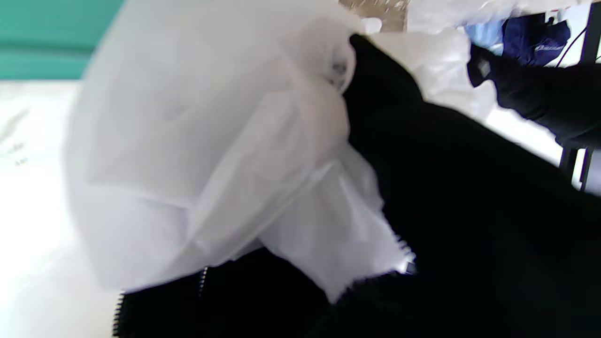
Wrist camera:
Depth reading at the surface at 42,107? 391 millimetres
Depth reading at the surface at 22,188? 391 millimetres
Depth reading at the surface at 44,249? 418 millimetres
Depth reading at the surface at 17,83? 368 millimetres
Depth reading at the surface at 74,316? 459 millimetres
Depth reading at the surface at 26,85? 375 millimetres
I'm wondering how far the surface at 26,85 is from the surface at 44,249. 262 millimetres
Between the surface at 17,83 and the surface at 42,107, how far is it? 42 millimetres
